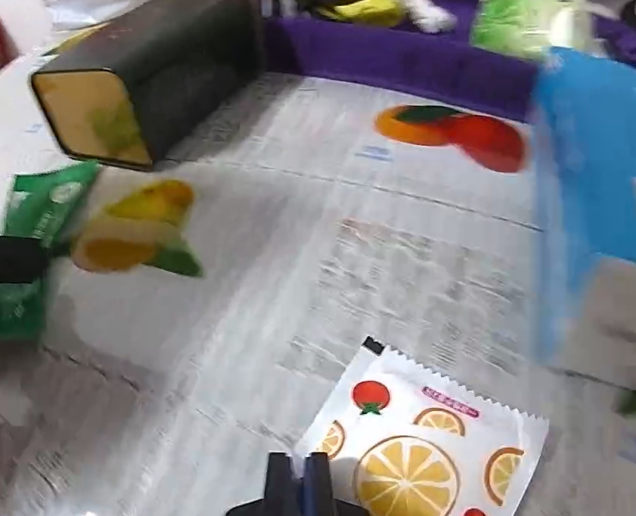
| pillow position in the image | not in this picture |
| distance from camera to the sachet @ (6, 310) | 16 cm |
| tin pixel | (151, 75) |
